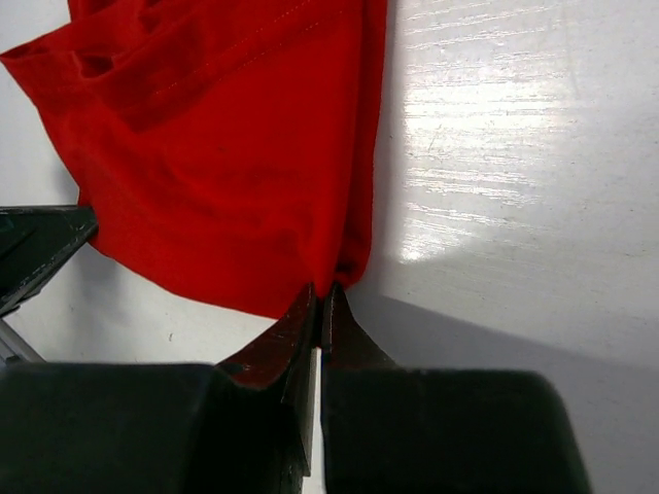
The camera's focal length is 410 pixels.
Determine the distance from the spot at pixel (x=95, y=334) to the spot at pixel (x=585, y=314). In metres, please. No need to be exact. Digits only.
0.33

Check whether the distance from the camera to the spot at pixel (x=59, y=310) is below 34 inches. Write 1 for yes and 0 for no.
1

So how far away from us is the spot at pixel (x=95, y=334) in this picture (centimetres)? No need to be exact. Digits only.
31

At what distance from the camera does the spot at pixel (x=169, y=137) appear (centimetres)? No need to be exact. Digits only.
19

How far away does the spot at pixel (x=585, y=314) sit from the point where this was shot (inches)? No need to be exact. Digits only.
4

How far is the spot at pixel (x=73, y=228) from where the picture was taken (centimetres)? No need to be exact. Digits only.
25

